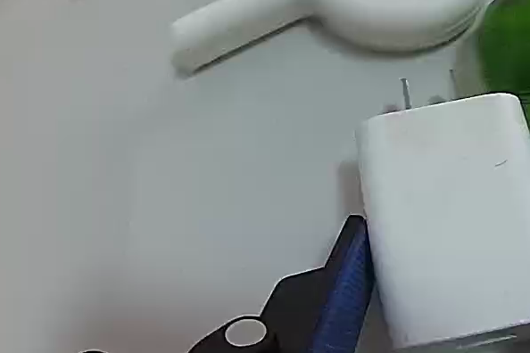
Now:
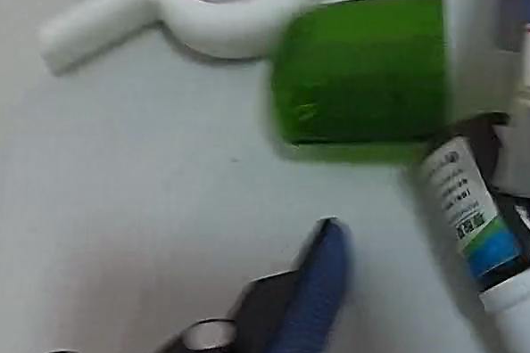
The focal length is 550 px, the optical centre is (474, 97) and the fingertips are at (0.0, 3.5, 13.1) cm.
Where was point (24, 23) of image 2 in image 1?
[132, 25]
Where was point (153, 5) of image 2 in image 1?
[307, 0]
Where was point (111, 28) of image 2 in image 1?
[259, 23]
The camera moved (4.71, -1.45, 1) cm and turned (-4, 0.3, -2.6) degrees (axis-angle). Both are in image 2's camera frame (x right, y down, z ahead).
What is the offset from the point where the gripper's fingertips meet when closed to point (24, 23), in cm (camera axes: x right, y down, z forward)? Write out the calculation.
In image 1: (132, 25)
Lens distortion: too large to triangulate
Depth ≈ 15.0 cm
Right of the camera ≈ -16.5 cm
Down from the camera ≈ -2.7 cm
Offset = (right, down, depth) - fingertips = (-16.5, -2.7, 15.0) - (0.0, 3.5, 13.1) = (-16.5, -6.2, 1.9) cm
Would closing now pinch that exact spot? no
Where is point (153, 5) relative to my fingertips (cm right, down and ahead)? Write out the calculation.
In image 1: (307, 0)
Lens distortion: too large to triangulate
Depth ≈ 13.9 cm
Right of the camera ≈ -9.4 cm
Down from the camera ≈ -2.7 cm
Offset = (right, down, depth) - fingertips = (-9.4, -2.7, 13.9) - (0.0, 3.5, 13.1) = (-9.4, -6.2, 0.8) cm
Would closing now pinch that exact spot? no
